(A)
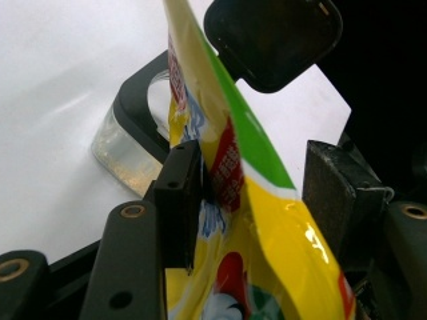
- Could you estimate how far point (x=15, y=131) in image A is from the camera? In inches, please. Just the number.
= 8.0
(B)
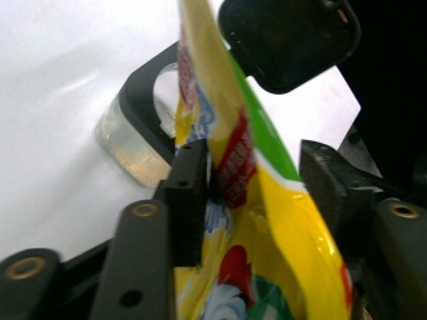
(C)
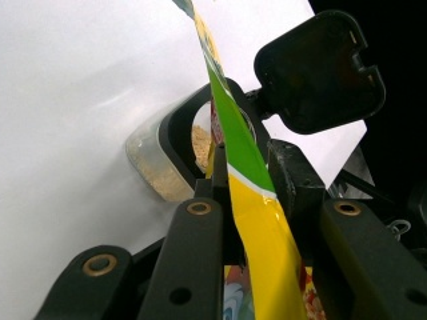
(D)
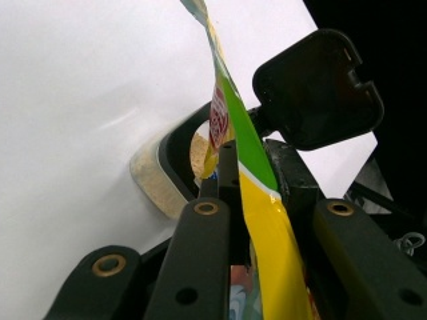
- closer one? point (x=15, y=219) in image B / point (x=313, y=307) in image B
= point (x=313, y=307) in image B
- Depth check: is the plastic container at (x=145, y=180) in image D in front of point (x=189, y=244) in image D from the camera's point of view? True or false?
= False
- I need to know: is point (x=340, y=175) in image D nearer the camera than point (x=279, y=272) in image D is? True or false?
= False
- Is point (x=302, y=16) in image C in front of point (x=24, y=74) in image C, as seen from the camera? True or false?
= False
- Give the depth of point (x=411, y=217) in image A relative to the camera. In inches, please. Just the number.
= 2.6
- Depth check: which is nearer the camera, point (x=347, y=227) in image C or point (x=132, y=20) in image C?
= point (x=347, y=227) in image C
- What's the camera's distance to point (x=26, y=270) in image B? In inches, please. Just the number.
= 2.3
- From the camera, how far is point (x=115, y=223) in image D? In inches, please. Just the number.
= 9.3
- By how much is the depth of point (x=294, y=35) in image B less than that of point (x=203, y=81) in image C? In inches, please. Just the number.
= 4.6
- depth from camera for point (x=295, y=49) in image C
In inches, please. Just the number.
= 7.3
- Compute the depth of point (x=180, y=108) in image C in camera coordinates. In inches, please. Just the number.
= 7.2
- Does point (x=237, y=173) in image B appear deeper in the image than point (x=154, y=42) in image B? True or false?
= False
